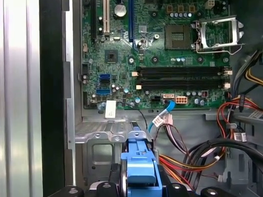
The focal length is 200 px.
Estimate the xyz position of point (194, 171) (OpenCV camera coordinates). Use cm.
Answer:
(8.6, 10.0, 27.2)

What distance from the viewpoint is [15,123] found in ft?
1.08

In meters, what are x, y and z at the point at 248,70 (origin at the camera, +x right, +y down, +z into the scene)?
(0.185, -0.044, 0.314)

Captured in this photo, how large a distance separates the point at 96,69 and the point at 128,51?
0.197 ft

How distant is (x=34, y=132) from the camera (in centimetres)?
33.1

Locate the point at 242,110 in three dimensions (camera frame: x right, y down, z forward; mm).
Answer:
(168, 19, 298)

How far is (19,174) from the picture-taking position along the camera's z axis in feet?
1.08

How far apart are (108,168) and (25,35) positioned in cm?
26.9

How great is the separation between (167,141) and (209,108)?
93 mm

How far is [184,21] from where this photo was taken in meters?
0.33

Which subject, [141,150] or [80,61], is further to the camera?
[80,61]

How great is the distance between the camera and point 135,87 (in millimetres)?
322

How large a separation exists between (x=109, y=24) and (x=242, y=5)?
0.21 m

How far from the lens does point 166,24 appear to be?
32.4 cm

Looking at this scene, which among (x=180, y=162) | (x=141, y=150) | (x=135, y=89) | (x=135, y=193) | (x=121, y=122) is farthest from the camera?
(x=135, y=89)

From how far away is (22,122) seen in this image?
330mm

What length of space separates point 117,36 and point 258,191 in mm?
352

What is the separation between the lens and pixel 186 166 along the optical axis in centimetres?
26.9

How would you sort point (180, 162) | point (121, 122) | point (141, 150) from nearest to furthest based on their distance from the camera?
point (141, 150) → point (180, 162) → point (121, 122)

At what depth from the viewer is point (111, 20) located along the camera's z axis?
0.32m

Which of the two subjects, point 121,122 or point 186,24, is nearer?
point 121,122

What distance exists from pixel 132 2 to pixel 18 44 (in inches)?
8.13
